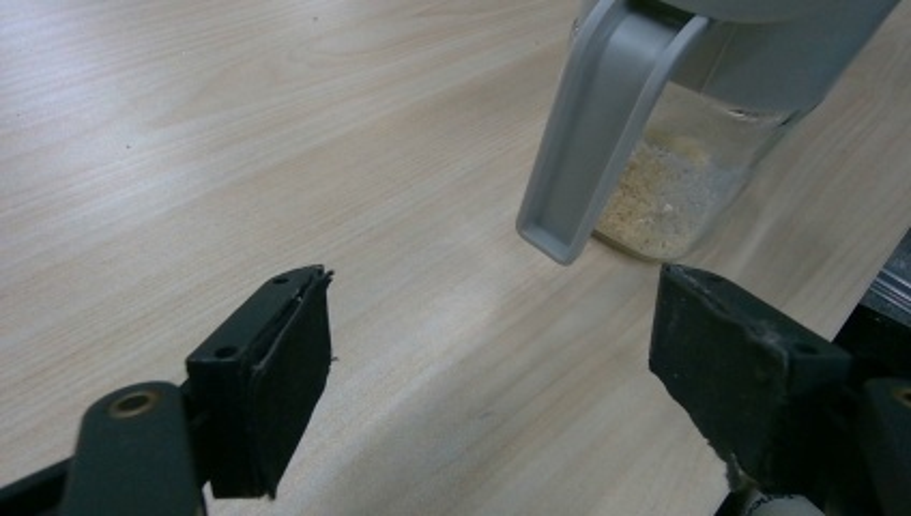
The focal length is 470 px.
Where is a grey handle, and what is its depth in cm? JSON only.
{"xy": [630, 46], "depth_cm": 10.5}
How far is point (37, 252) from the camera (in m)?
0.154
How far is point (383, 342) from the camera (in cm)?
14.6
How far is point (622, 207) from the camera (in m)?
0.162
